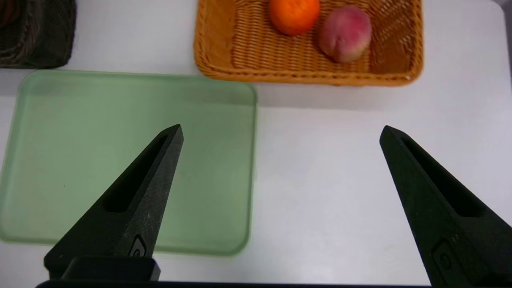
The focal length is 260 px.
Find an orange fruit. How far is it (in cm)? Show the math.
Position in the image: (294, 13)
Opposite edges: (270, 18), (318, 18)
Size in the image = 318 - 270 = 48 px
True size ≈ 6.7 cm
Depth = focal length * true size / size in the image = 260 * 6.7 / 48 = 36.3 cm
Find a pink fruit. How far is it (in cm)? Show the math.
Position in the image: (345, 34)
Opposite edges: (326, 19), (366, 48)
Size in the image = sqrt((366 - 326)^2 + (48 - 19)^2) = 49 px
True size ≈ 7.1 cm
Depth = focal length * true size / size in the image = 260 * 7.1 / 49 = 37.7 cm
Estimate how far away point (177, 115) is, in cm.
40.8
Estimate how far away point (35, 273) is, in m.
0.374
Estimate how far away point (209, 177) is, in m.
0.392
